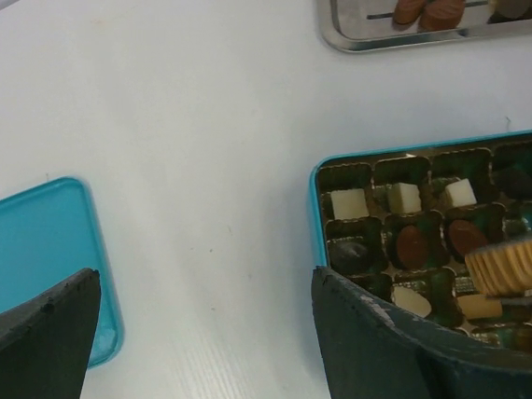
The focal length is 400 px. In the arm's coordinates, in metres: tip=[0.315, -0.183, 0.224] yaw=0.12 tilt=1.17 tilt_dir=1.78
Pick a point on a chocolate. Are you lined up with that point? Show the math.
Chocolate: pixel (411, 240)
Where the gripper would land if lowered vertically: (254, 313)
Offset right in the image: about 0.127 m
Offset up in the image: about 0.052 m
Image right, in the arm's axes = (cos(yaw), sin(yaw)) = (cos(0.12), sin(0.12)) = (0.993, 0.120)
Image up, in the arm's axes = (-sin(yaw), cos(yaw)) = (-0.120, 0.993)
Move = offset right * image right + offset up * image up = 0.127 * (0.993, 0.120) + 0.052 * (-0.120, 0.993) = (0.120, 0.067) m
Goal = tip + move = (0.315, -0.183) + (0.120, 0.067) = (0.435, -0.116) m
Length of the move = sqrt(0.120^2 + 0.067^2) = 0.137 m
Lined up (within 0.02 m)? 0.137 >= 0.02, so no
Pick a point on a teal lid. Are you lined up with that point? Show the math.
Teal lid: pixel (4, 251)
Where the gripper would land if lowered vertically: (254, 313)
Offset right in the image: about -0.247 m
Offset up in the image: about 0.065 m
Image right, in the arm's axes = (cos(yaw), sin(yaw)) = (cos(0.12), sin(0.12)) = (0.993, 0.120)
Image up, in the arm's axes = (-sin(yaw), cos(yaw)) = (-0.120, 0.993)
Move = offset right * image right + offset up * image up = -0.247 * (0.993, 0.120) + 0.065 * (-0.120, 0.993) = (-0.253, 0.035) m
Goal = tip + move = (0.315, -0.183) + (-0.253, 0.035) = (0.062, -0.148) m
Length of the move = sqrt((-0.253)^2 + 0.035^2) = 0.255 m
Lined up (within 0.02 m)? 0.255 >= 0.02, so no
